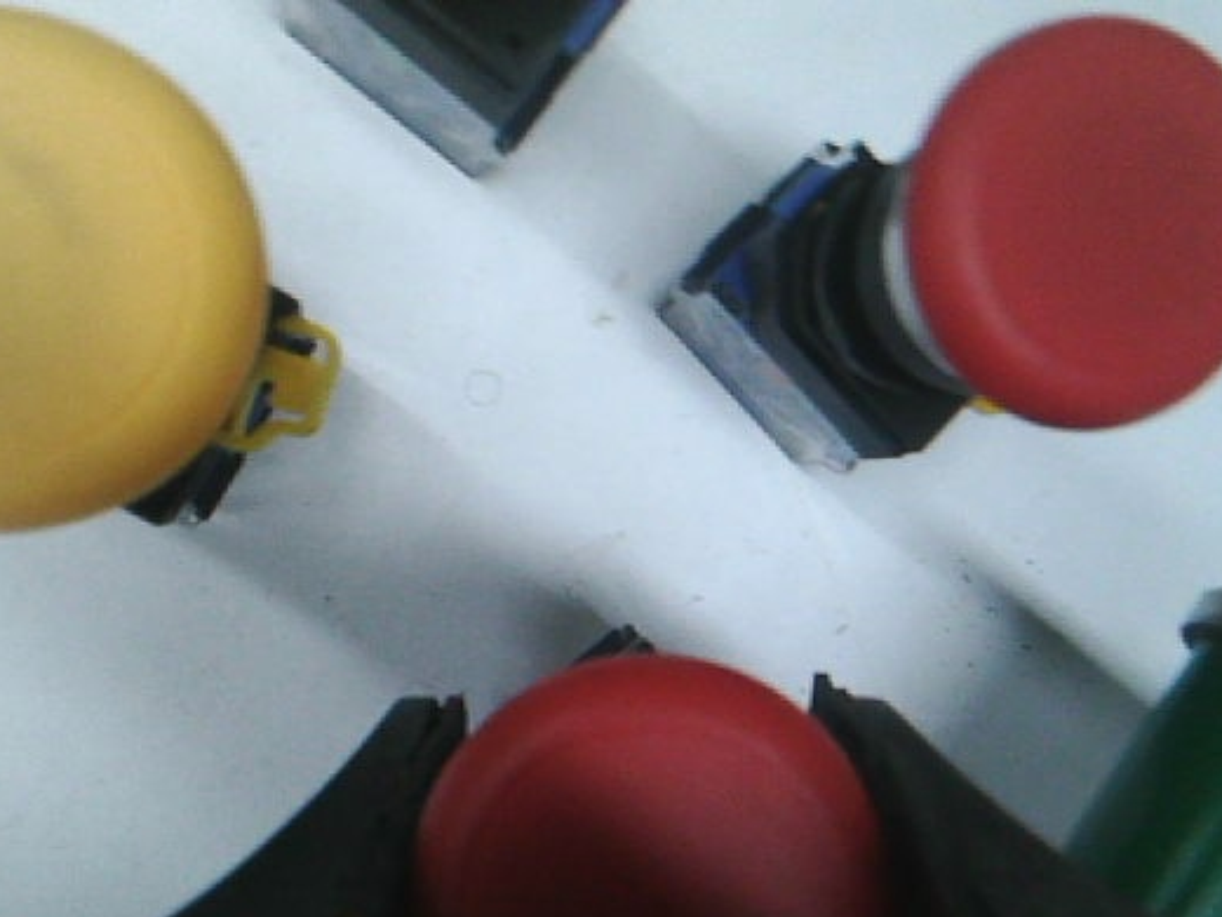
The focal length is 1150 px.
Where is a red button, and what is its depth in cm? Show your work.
Position in the image: (649, 906)
Endpoints: (414, 888), (880, 888)
Size in pixels = 880 − 414 = 466 px
Actual size ≈ 3.7 cm
Depth = focal length × actual size ÷ size in pixels = 1150 × 3.7 ÷ 466 = 9.1 cm
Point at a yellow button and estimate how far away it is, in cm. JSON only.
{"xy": [55, 262], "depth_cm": 8.3}
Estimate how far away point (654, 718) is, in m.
0.092
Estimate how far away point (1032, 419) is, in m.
0.109
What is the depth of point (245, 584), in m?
0.158
